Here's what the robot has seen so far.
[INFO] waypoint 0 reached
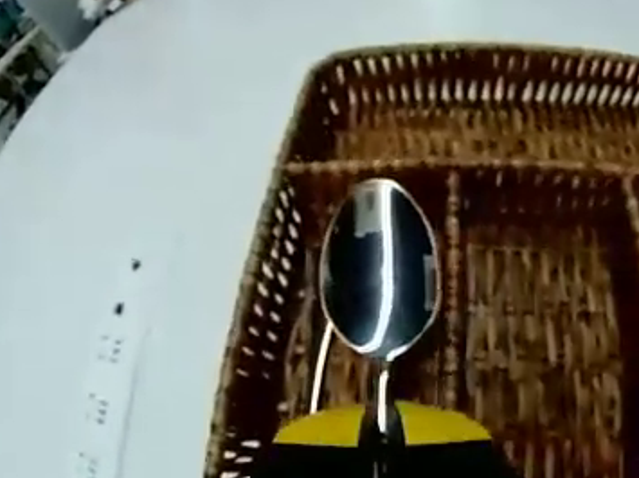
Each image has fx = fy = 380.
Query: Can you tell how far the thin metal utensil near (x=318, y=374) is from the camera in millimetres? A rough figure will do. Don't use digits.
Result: One hundred sixty-eight millimetres.
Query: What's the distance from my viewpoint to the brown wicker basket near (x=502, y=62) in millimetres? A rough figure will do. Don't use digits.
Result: One hundred ninety-five millimetres.
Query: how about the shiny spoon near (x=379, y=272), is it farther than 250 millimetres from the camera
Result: No.
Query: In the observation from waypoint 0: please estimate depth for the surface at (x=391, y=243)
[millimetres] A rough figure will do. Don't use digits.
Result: One hundred thirty-one millimetres.
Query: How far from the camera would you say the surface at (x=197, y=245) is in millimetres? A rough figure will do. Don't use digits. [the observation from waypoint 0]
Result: Two hundred thirty-six millimetres.
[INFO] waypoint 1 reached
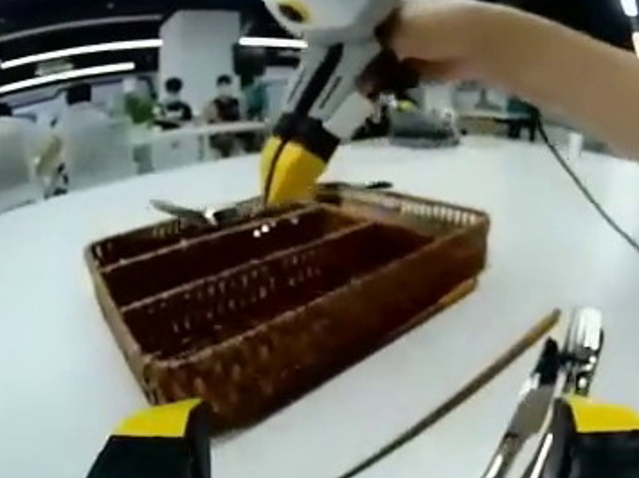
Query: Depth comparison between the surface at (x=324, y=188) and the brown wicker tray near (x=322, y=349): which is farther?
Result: The surface at (x=324, y=188).
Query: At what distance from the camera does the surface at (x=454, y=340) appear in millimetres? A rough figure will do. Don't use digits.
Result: Two hundred fifty-one millimetres.
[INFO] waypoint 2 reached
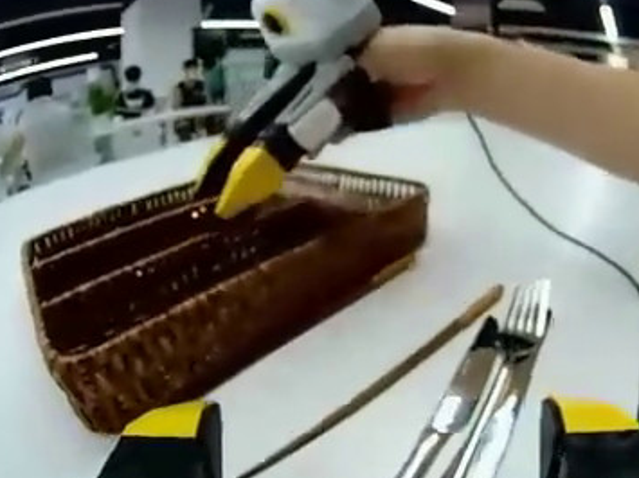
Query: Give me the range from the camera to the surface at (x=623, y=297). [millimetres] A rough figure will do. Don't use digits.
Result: Two hundred thirty-one millimetres.
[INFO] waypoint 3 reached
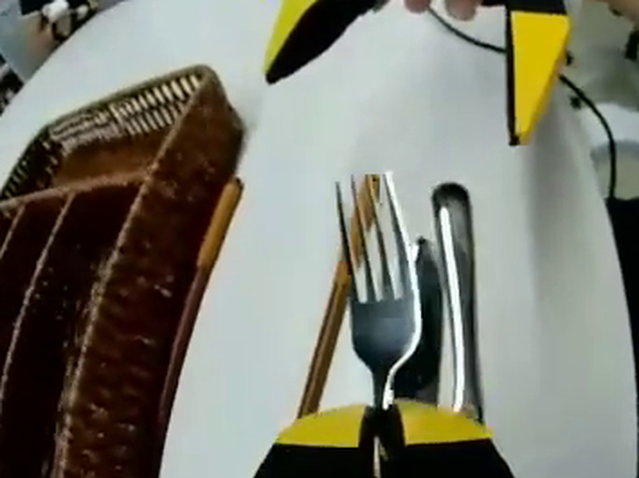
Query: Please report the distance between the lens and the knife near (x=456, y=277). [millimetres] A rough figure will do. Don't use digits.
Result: One hundred fifty-four millimetres.
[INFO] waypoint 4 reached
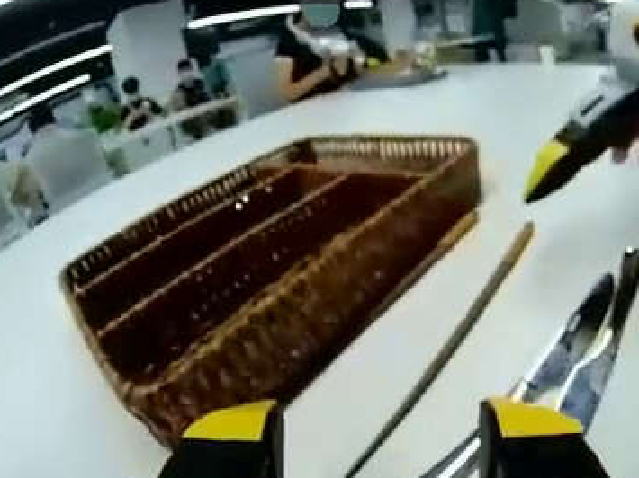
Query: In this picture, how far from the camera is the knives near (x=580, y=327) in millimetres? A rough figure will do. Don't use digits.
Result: One hundred sixty-seven millimetres.
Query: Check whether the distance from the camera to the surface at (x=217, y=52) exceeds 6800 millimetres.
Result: No.
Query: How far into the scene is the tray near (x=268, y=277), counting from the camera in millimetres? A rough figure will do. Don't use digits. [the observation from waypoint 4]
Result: Two hundred seventy-nine millimetres.
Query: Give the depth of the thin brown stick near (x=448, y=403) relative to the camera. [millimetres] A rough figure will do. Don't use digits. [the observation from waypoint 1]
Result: One hundred ninety-four millimetres.
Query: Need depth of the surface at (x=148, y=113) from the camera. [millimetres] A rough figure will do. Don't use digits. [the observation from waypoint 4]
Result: Two thousand nine hundred twenty-four millimetres.
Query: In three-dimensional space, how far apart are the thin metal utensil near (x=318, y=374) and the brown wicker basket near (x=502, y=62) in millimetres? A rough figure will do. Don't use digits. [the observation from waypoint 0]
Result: Two hundred six millimetres.
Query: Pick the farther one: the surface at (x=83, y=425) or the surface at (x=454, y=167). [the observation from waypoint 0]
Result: The surface at (x=83, y=425).
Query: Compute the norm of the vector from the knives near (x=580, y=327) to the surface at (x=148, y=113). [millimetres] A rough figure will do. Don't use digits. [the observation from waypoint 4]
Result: Three thousand three hundred ninety-one millimetres.
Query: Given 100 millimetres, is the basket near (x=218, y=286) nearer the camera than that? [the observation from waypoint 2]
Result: No.
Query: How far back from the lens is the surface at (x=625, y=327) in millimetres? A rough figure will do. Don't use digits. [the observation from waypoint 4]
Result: One hundred fifty-three millimetres.
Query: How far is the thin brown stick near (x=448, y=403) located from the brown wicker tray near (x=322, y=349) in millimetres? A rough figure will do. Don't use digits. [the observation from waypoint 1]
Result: Eighty-four millimetres.
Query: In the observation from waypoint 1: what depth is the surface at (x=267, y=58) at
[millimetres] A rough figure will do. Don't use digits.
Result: Three thousand nine hundred eight millimetres.
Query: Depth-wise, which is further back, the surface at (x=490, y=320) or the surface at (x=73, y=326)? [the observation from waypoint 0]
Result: The surface at (x=73, y=326).
